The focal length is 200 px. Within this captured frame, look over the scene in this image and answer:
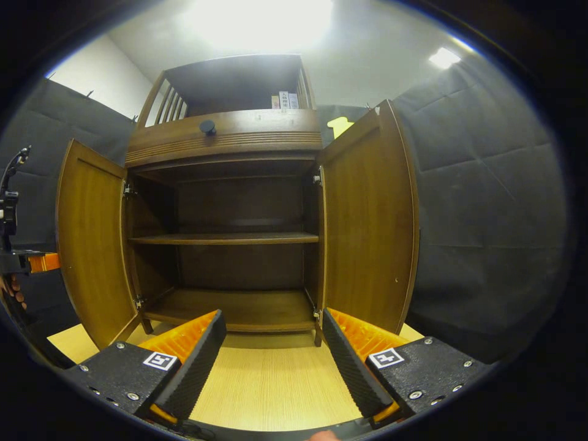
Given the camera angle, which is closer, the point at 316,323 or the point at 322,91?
the point at 316,323

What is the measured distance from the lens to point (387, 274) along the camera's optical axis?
23.2 centimetres

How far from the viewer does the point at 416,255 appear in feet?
0.621

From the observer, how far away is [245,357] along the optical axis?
41.6 centimetres

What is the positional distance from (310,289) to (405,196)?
0.528m

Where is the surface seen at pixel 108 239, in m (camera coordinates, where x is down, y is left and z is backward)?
(0.051, 0.449, -0.318)

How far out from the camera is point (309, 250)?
66.6cm

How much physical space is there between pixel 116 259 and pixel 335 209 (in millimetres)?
557

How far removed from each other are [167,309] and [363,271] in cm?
57.9

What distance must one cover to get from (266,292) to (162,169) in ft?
2.074

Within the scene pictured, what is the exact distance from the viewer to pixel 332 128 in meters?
1.171

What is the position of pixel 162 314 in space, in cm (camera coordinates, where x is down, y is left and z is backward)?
(31.7, 37.9, -42.1)

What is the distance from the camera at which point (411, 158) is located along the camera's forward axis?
19.0 centimetres

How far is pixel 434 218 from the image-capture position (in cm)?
67.2

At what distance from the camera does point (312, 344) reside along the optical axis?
49.5 cm

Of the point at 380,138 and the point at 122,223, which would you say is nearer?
the point at 380,138

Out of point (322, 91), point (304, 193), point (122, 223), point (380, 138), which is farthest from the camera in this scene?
point (322, 91)
